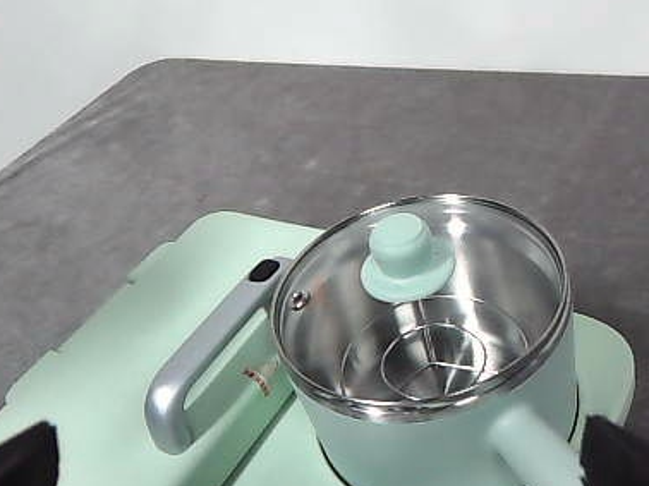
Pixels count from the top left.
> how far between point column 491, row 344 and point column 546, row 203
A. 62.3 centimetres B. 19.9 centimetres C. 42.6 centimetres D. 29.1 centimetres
D
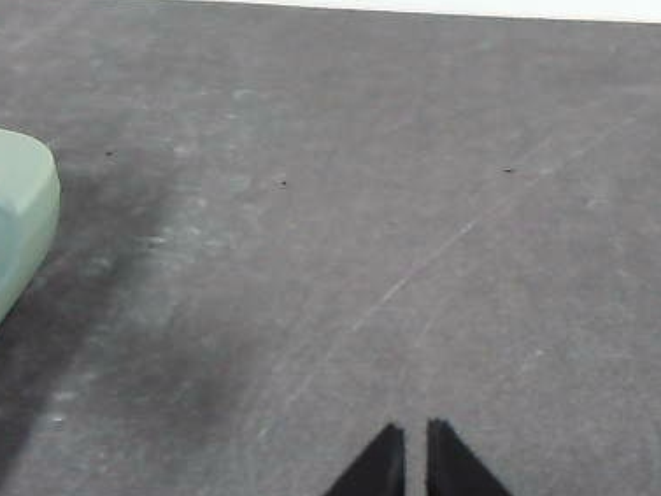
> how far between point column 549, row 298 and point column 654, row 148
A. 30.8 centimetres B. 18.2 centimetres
B
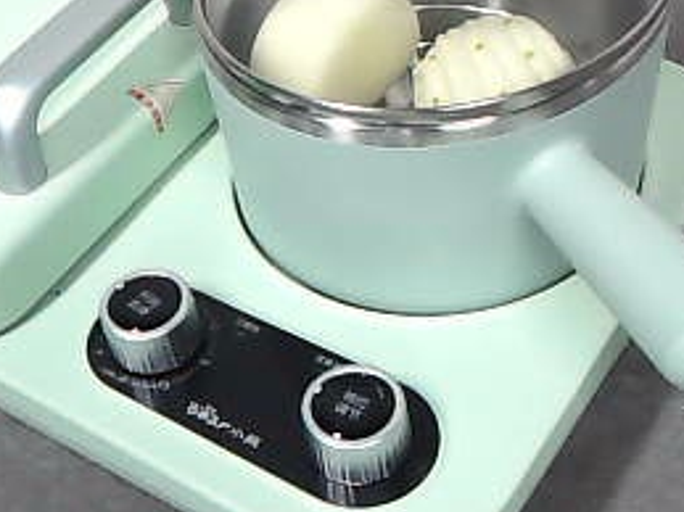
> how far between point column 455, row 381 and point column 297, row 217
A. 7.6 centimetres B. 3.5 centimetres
A
